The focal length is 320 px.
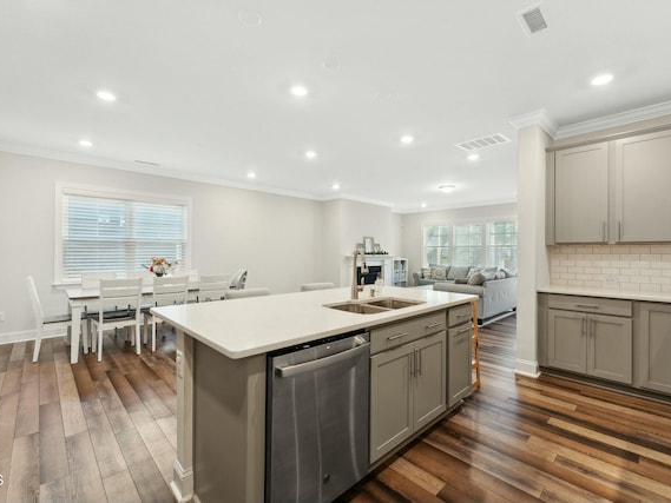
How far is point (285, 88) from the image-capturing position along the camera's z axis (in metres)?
2.93

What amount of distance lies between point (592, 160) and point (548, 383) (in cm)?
235

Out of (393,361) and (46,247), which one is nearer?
(393,361)

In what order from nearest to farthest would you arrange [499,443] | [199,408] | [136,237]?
[199,408]
[499,443]
[136,237]

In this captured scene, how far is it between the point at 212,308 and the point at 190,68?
1944 mm

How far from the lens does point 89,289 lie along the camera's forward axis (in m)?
4.53

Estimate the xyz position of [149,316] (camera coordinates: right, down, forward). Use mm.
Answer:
(-2628, 916, 4600)

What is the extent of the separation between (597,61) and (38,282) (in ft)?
22.8

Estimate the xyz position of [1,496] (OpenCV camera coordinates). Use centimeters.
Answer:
(-179, 132, 177)

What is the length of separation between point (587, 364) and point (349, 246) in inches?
226

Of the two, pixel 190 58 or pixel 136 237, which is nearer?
pixel 190 58

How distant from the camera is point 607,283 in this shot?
3.47 metres

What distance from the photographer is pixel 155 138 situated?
4.24 m

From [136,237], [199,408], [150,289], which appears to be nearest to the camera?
[199,408]

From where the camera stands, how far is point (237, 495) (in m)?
1.42

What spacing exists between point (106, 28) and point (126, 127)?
198cm

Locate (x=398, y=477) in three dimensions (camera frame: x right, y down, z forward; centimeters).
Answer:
(37, 133, 189)

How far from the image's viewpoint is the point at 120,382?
3.27 m

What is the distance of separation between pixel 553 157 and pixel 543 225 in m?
0.77

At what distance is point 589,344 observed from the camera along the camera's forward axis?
310 centimetres

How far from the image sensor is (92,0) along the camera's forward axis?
1.92 meters

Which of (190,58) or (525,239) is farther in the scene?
(525,239)

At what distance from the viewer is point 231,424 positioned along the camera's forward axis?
146 cm
